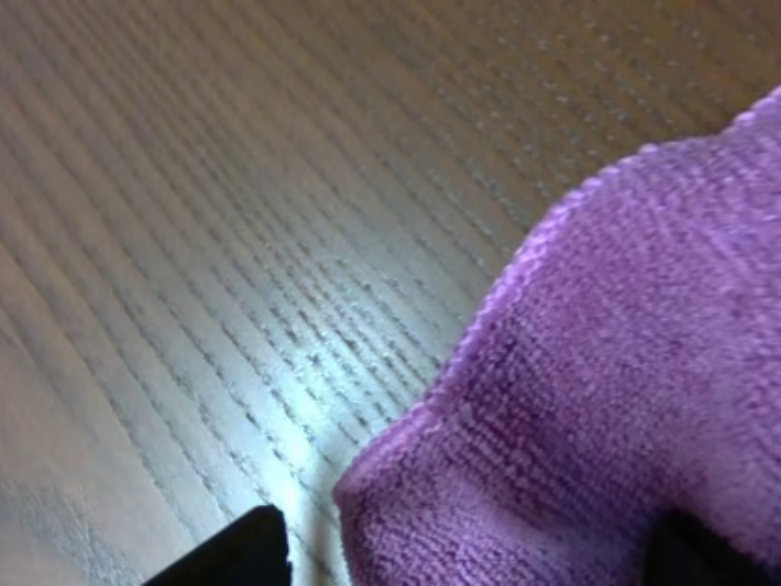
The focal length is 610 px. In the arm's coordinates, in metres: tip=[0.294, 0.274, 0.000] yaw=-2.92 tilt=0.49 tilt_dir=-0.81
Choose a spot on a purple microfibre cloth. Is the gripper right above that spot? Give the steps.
Purple microfibre cloth: pixel (765, 347)
Where the gripper would land: (474, 545)
Offset right in the image ~ 0.042 m
Offset up in the image ~ 0.034 m
Image right, in the arm's axes = (cos(yaw), sin(yaw)) = (cos(-2.92), sin(-2.92)) = (-0.976, -0.220)
Image up, in the arm's axes = (-sin(yaw), cos(yaw)) = (0.220, -0.976)
Move = offset right * image right + offset up * image up = 0.042 * (-0.976, -0.220) + 0.034 * (0.220, -0.976) = (-0.034, -0.042) m
Goal = tip + move = (0.294, 0.274) + (-0.034, -0.042) = (0.260, 0.232) m
Distance to move = sqrt((-0.034)**2 + (-0.042)**2) = 0.054 m
Lined up (within 0.02 m)? 0.054 >= 0.02, so no
